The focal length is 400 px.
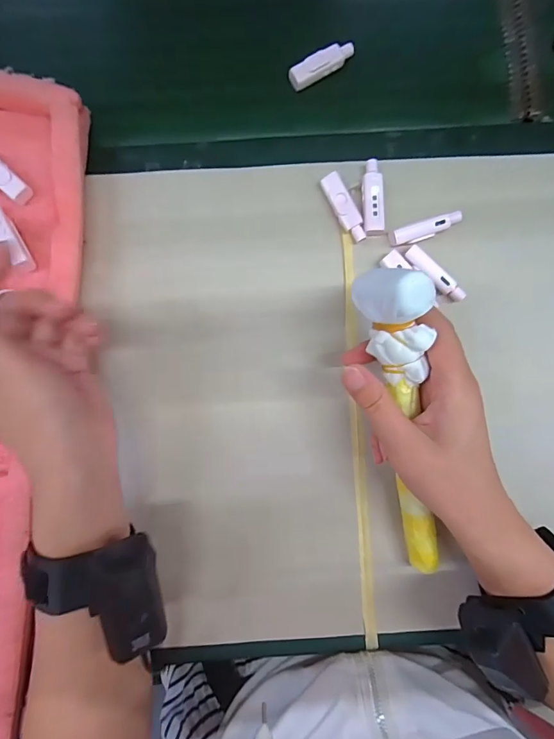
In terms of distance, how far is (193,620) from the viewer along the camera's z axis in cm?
30.2

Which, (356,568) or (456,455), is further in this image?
(356,568)

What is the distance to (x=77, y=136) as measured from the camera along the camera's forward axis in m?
0.295

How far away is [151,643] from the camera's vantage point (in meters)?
0.229

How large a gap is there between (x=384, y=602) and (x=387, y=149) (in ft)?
1.179

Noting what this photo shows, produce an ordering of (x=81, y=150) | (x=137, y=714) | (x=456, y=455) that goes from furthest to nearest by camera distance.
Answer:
(x=81, y=150)
(x=137, y=714)
(x=456, y=455)

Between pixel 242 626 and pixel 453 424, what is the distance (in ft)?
0.743

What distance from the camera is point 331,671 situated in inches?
11.22

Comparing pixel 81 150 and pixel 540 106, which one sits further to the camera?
pixel 540 106

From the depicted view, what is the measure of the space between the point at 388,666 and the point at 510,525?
13.9cm

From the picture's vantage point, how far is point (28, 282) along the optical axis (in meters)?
0.297

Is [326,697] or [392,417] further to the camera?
[326,697]

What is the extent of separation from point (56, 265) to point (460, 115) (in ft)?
1.176

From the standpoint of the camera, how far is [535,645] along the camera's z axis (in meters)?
0.246

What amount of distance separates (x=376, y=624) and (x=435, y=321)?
0.760 feet

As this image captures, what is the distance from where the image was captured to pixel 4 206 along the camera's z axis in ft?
0.985

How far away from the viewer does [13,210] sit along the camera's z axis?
30.3 centimetres

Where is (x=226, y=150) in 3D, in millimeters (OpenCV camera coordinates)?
(-42, -183, 330)

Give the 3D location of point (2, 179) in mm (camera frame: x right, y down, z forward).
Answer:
(-202, -140, 292)

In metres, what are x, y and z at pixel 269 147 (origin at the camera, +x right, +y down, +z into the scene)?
(-0.006, -0.187, 0.332)

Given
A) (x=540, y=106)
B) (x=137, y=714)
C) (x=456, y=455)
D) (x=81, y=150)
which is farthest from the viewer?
(x=540, y=106)

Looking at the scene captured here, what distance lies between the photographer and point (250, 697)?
31.2cm

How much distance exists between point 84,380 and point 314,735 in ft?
0.901
